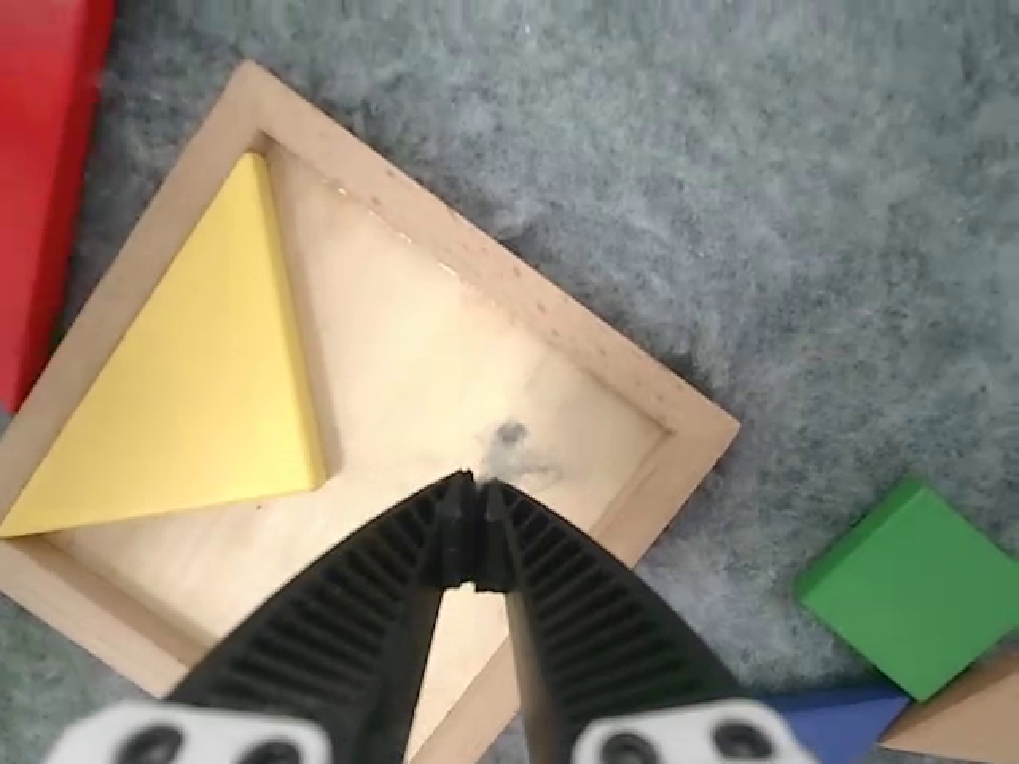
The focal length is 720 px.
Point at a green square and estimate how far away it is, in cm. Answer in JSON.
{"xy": [916, 591], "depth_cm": 15.1}
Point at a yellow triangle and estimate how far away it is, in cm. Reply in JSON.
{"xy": [207, 384], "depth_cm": 14.4}
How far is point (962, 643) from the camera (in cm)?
15.2
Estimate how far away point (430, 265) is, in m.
0.149
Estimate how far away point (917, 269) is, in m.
0.151
